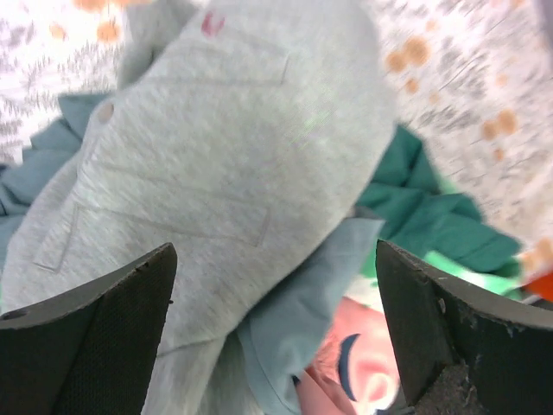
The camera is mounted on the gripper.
(1) Seen from the camera, which is farther off, the spot at pixel [159, 30] or the spot at pixel [123, 386]?
Solution: The spot at pixel [159, 30]
(2) Seen from the camera, which is farther off, the spot at pixel [93, 243] or the spot at pixel [528, 258]?
Solution: The spot at pixel [528, 258]
(3) Seen from the camera, which is farther off, the spot at pixel [504, 242] or the spot at pixel [407, 341]?
Solution: The spot at pixel [504, 242]
(4) Is the spot at pixel [168, 174] less than 3 inches away from where the picture was taken? Reply YES or NO.
Solution: NO
(5) Estimate how far the spot at pixel [504, 242] lies from the spot at pixel [528, 258] in the physical scene. In inches, please.
Solution: About 12.3 inches
(6) I'd like to know the distance between the spot at pixel [123, 386] and the spot at pixel [407, 341]. In inches, please.
Solution: About 3.5 inches
(7) how far apart the spot at pixel [159, 30] and the spot at pixel [93, 243]
In inches, please.
Solution: About 9.5 inches
